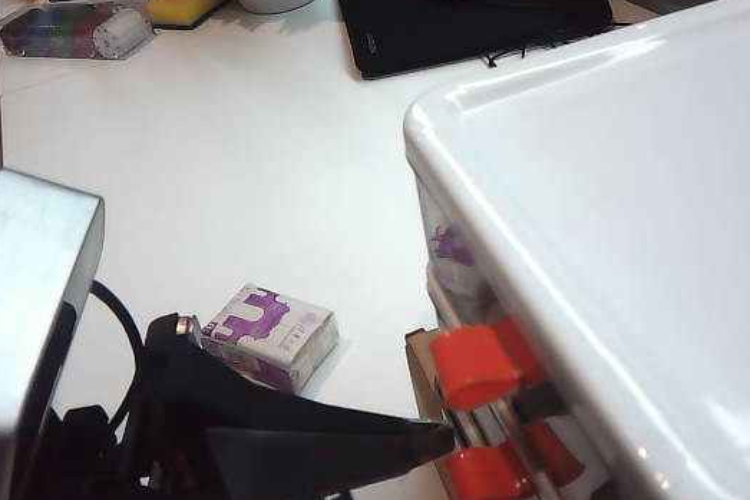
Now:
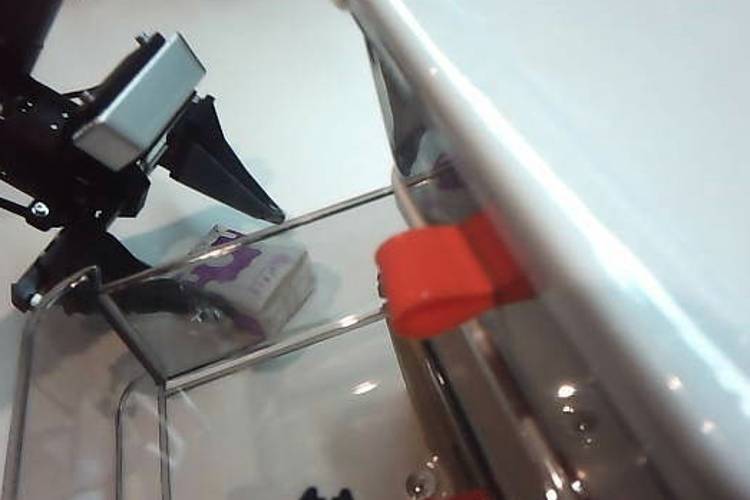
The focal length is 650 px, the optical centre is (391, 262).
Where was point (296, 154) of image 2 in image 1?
[314, 217]
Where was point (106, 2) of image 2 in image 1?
[133, 65]
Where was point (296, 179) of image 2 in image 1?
[315, 241]
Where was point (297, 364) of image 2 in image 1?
hidden
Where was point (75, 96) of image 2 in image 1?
moved
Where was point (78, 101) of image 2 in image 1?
moved
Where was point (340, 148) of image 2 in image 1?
[355, 212]
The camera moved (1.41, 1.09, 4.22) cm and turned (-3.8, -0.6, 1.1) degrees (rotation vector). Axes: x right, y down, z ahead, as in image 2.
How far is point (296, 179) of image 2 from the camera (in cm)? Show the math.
In image 1: (315, 241)
Lens distortion: small
Without the rotation = (315, 241) rotated by (3.8, 0.6, -1.1) degrees = (321, 199)
Shift in x = 321 - 296 = 25 px
Pixels from centre = 321 - 391 = -70 px
Depth = (focal length · move right - pixels from centre · move ahead) / shift = (650 · 1.41 - (-70) · 4.22) / 25 = (916.5 - (-295.4)) / 25 = 1211.9 / 25 = 48.5 cm
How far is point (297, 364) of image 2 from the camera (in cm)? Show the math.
In image 1: hidden, so can't triangulate
Depth by eye ≈ 36.6 cm
